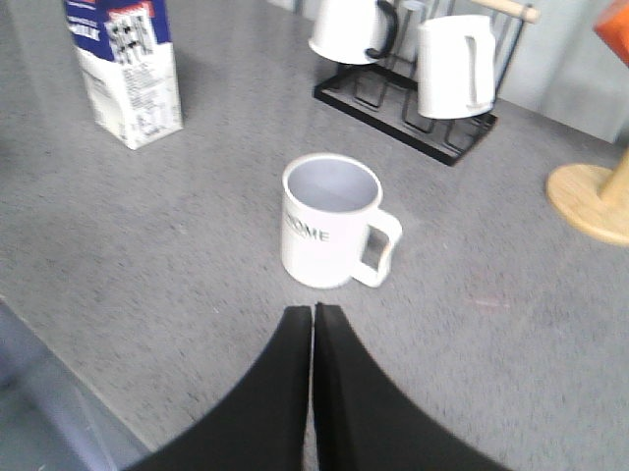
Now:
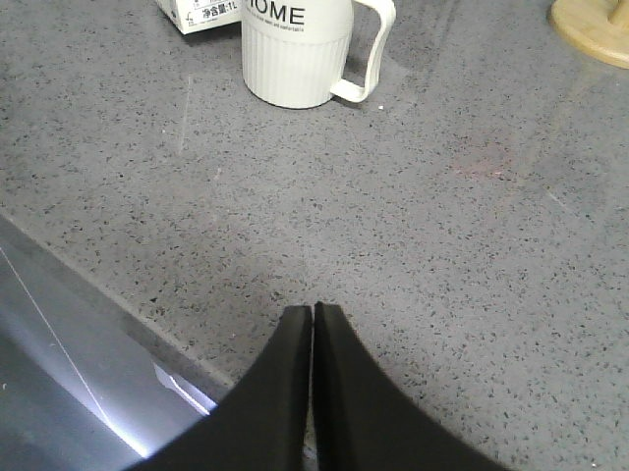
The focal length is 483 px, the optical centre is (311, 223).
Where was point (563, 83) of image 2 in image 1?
[552, 261]
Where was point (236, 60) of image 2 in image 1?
[277, 239]
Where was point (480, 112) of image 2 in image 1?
[476, 291]
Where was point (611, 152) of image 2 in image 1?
[589, 334]
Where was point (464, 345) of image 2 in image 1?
out of view
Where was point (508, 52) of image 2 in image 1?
[505, 227]
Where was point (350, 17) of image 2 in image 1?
[365, 232]
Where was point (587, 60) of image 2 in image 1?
[575, 235]
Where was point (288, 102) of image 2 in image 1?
[317, 284]
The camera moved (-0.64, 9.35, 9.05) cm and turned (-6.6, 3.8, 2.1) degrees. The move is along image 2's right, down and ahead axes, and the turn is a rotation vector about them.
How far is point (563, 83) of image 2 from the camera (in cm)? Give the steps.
Match in image 1: (552, 261)
Lens distortion: small
With the camera's turn undone = (552, 261) rotated by (6.6, -3.8, -2.1) degrees = (513, 197)
Shift in y = 197 − 83 = 114 px
Pixels from centre = 197 − 223 = -26 px
Depth = (focal length × move down − pixels from centre × move ahead) ÷ shift = (483 × 9.35 − (-26) × 9.05) ÷ 114 = (4516.05 − (-235.3)) ÷ 114 = 4751.35 ÷ 114 = 41.7 cm
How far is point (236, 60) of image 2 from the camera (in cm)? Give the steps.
Match in image 1: (277, 239)
Lens distortion: small
With the camera's turn undone = (277, 239) rotated by (6.6, -3.8, -2.1) degrees = (244, 185)
Shift in y = 185 − 60 = 125 px
Pixels from centre = 185 − 223 = -38 px
Depth = (focal length × move down − pixels from centre × move ahead) ÷ shift = (483 × 9.35 − (-38) × 9.05) ÷ 125 = (4516.05 − (-343.9)) ÷ 125 = 4859.95 ÷ 125 = 38.9 cm
